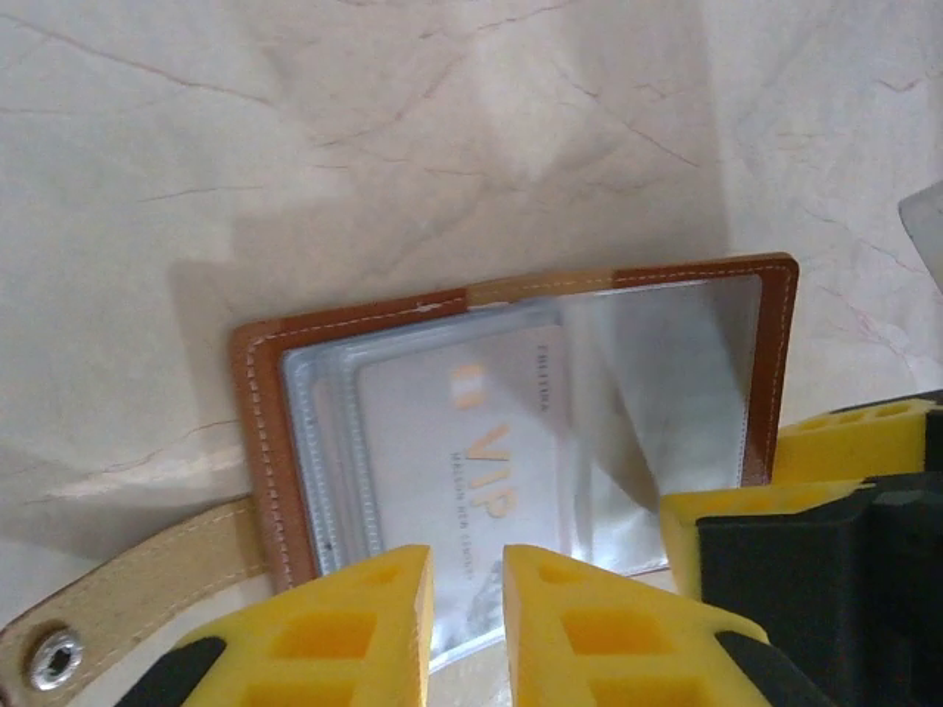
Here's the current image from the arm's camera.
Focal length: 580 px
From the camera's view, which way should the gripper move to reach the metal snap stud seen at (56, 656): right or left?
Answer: left
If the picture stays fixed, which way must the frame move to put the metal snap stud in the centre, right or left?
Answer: left
